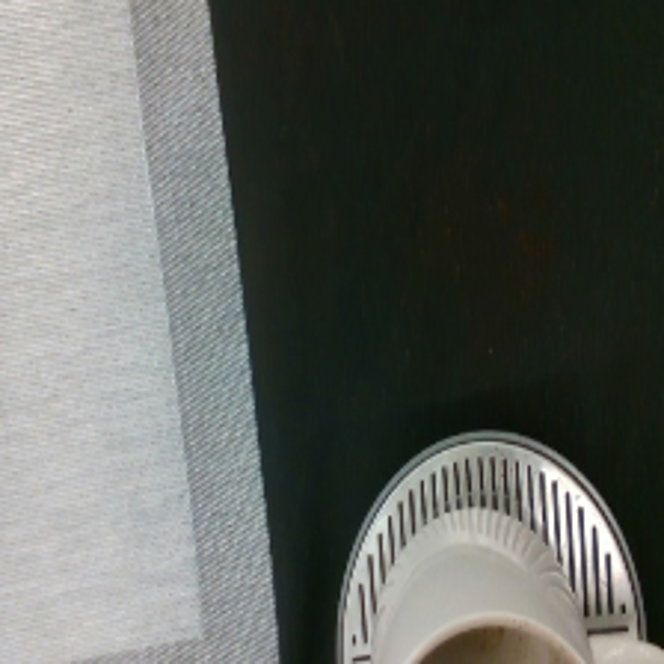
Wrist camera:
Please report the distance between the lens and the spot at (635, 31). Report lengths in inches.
About 14.0 inches.
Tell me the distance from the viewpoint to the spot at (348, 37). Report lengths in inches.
About 14.5 inches.
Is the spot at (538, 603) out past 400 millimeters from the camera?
No.
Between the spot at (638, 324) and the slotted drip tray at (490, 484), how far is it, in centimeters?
About 9.3 centimeters.
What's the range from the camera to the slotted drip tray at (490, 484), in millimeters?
About 352 millimeters.
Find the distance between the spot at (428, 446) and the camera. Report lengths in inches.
About 14.9 inches.
